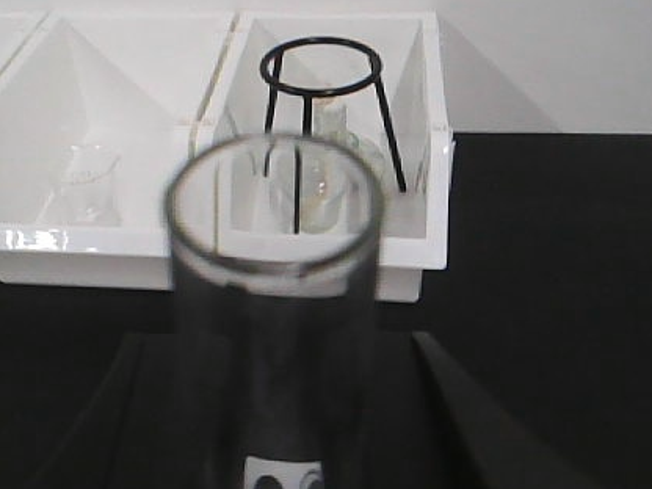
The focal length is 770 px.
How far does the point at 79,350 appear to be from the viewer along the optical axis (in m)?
0.485

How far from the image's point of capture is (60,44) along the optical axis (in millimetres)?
608

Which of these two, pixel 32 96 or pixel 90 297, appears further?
pixel 32 96

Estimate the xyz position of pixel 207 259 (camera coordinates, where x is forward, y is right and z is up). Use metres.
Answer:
(0.084, -0.013, -0.002)

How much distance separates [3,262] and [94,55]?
0.207m

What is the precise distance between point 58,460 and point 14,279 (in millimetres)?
476

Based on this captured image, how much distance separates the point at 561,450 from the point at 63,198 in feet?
1.248

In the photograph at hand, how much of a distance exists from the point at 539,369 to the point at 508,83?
26.4 centimetres

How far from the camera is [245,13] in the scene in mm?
609

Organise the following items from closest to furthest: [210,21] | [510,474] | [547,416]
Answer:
[510,474], [547,416], [210,21]

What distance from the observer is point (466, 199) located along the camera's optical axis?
1.965 feet

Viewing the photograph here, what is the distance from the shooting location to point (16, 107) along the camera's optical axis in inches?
21.20

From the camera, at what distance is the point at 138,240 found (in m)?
0.470

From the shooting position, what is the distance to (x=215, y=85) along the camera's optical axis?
20.61 inches

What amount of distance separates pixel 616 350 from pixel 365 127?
21.6 centimetres

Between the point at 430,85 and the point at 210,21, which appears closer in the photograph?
the point at 430,85

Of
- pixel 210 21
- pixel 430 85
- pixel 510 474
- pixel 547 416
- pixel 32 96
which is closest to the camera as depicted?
pixel 510 474

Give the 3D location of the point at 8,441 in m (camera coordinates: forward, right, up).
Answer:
(0.436, -0.177, -0.109)

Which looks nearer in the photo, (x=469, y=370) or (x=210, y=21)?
(x=469, y=370)

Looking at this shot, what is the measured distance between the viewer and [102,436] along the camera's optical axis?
0.090 meters

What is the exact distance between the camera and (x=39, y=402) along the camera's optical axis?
45.6 cm

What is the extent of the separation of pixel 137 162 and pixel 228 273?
1.919 feet

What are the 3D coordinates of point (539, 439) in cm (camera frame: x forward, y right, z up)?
(44.0, 11.4, -10.4)
